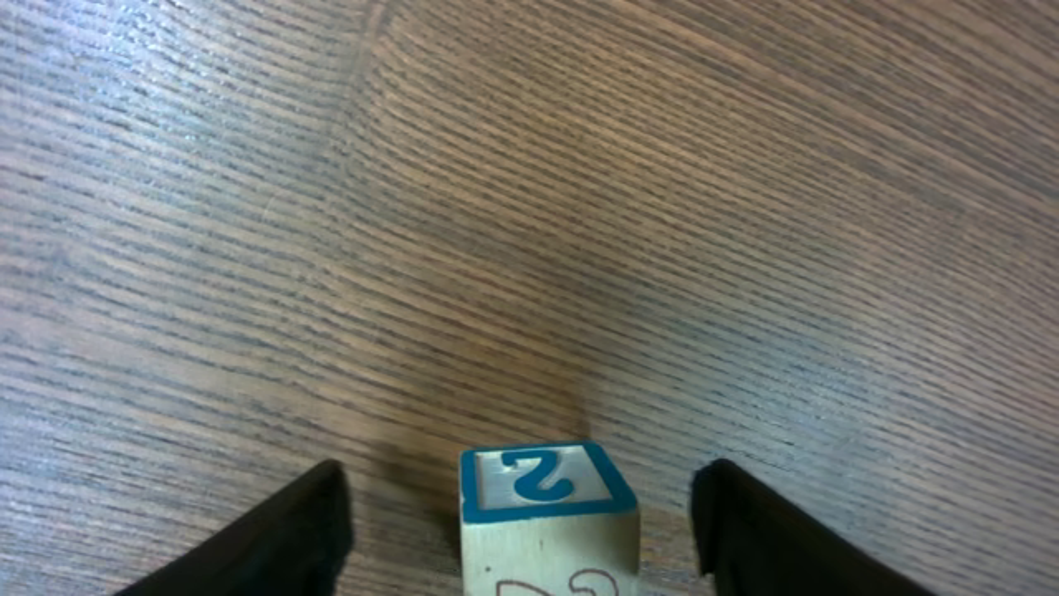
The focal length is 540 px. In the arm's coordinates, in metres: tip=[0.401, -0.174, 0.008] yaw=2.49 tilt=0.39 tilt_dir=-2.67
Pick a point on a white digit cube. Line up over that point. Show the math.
White digit cube: pixel (550, 514)
Going straight down, the gripper lands at: (526, 489)
Gap right in the image ≈ 0.002 m
Gap up in the image ≈ 0.000 m
Image right, in the arm's axes = (cos(yaw), sin(yaw)) = (cos(2.49), sin(2.49)) = (-0.795, 0.606)
Image up, in the arm's axes = (-sin(yaw), cos(yaw)) = (-0.606, -0.795)
Move = gap right * image right + gap up * image up = 0.002 * (-0.795, 0.606) + 0.000 * (-0.606, -0.795) = (-0.002, 0.001) m
Goal = tip + move = (0.401, -0.174) + (-0.002, 0.001) = (0.399, -0.173) m
Distance to move = sqrt((-0.002)^2 + 0.001^2) = 0.002 m
Lined up already (within 0.02 m)? 0.002 < 0.02, so yes
